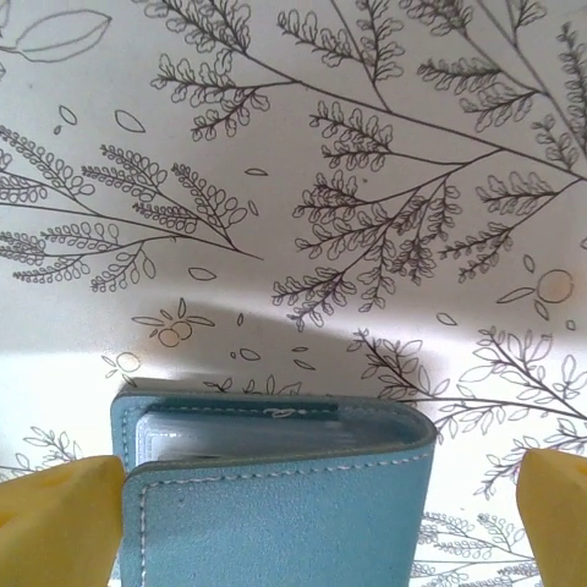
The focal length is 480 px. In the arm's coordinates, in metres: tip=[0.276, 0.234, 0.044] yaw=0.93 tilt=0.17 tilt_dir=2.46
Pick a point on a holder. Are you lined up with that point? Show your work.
Holder: at (291, 514)
Going straight down, the gripper lands at: (323, 461)
Offset right in the image ≈ -0.007 m
Offset up in the image ≈ -0.011 m
Image right, in the arm's axes = (cos(yaw), sin(yaw)) = (cos(0.93), sin(0.93)) = (0.598, 0.802)
Image up, in the arm's axes = (-sin(yaw), cos(yaw)) = (-0.802, 0.598)
Move = offset right · image right + offset up · image up = -0.007 · (0.598, 0.802) + (-0.011) · (-0.802, 0.598) = (0.005, -0.012) m
Target = tip + move = (0.276, 0.234) + (0.005, -0.012) = (0.281, 0.222) m
Length of the move = √(0.005² + (-0.012)²) = 0.013 m
Lined up (within 0.02 m)? 0.013 < 0.02, so yes
